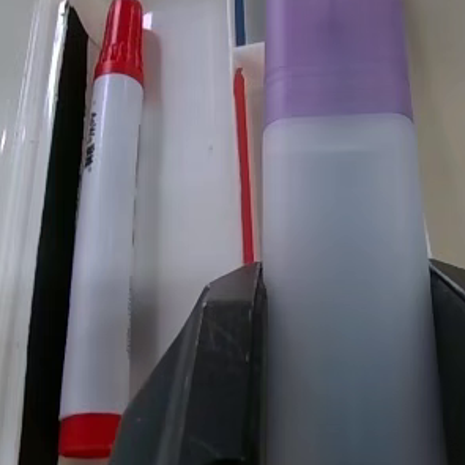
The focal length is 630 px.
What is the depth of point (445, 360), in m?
0.083
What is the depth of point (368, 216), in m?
0.093
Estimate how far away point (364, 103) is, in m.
0.101
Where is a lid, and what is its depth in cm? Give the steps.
Position in the image: (334, 60)
Endpoints: (267, 45), (406, 41)
Apparent size = √((406 − 267)² + (45 − 41)²) = 139 px
Actual size ≈ 2.4 cm
Distance from the camera = focal length × actual size ÷ apparent size = 630 × 2.4 ÷ 139 = 10.9 cm
